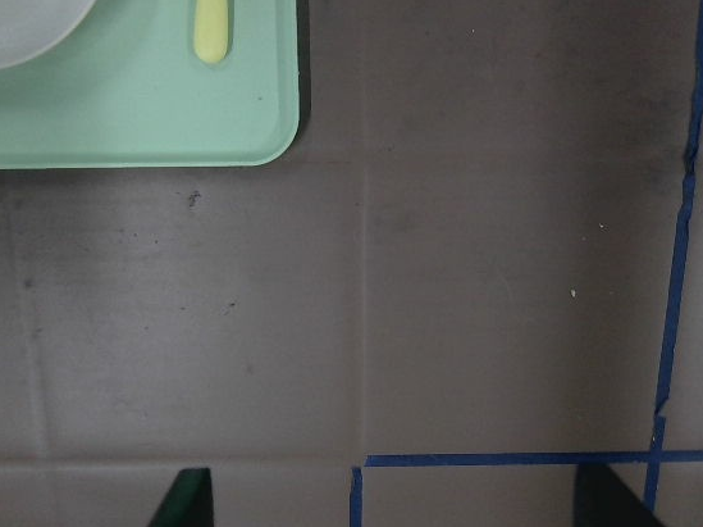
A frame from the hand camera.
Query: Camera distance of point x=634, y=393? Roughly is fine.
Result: About 46 centimetres.
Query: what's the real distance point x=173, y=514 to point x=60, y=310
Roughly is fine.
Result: Looks like 36 centimetres.
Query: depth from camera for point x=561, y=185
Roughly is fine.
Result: Depth: 42 centimetres.
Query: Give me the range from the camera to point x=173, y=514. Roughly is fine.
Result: 12 centimetres.
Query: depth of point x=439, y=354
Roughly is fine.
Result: Its depth is about 45 centimetres.
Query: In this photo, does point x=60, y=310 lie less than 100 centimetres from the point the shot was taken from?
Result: yes
